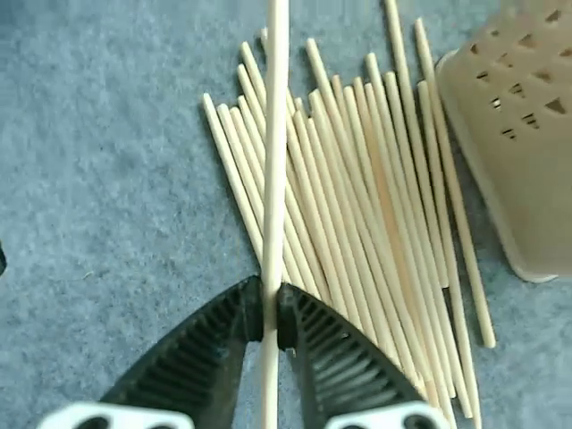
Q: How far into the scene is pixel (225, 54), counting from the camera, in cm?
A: Its depth is about 21.8 centimetres.
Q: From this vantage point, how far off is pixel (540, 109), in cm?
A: Around 18.3 centimetres.
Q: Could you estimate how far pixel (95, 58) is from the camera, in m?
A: 0.206 metres from the camera.
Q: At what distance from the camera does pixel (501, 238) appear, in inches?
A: Roughly 9.2 inches.
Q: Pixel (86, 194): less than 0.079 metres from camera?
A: Nope.
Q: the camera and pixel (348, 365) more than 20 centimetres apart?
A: Nope.
